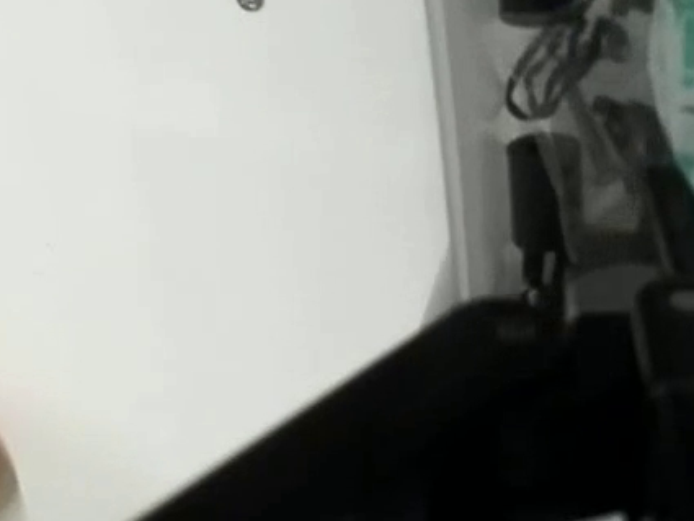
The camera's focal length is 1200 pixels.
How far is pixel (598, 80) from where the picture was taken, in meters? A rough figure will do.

0.18m

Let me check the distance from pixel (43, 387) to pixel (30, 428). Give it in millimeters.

22mm

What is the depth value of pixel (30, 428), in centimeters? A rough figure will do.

44cm

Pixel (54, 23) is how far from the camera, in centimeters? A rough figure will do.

34cm

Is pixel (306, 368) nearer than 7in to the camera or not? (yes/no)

no

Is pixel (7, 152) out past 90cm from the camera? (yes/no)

no

